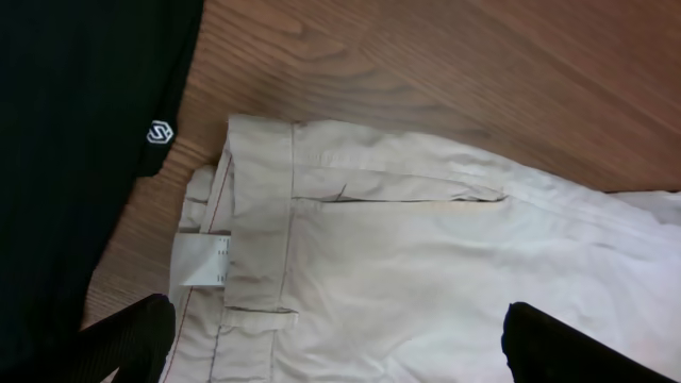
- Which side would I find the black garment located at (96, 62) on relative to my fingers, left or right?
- Left
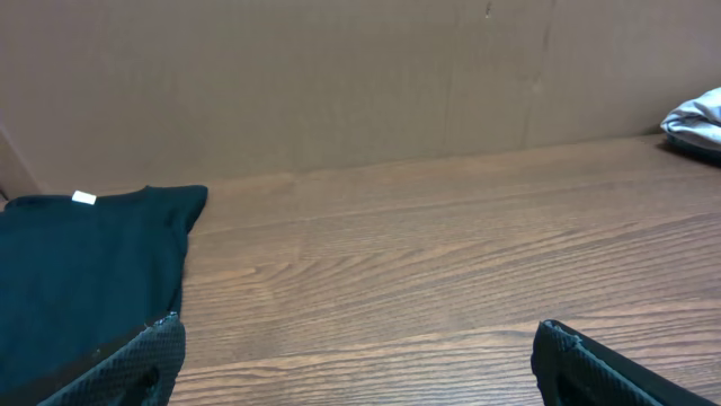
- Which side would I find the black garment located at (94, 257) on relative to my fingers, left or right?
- Left
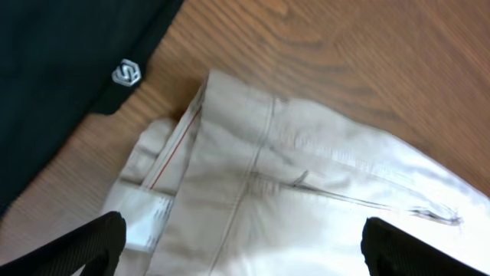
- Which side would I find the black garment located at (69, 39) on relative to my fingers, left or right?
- Left
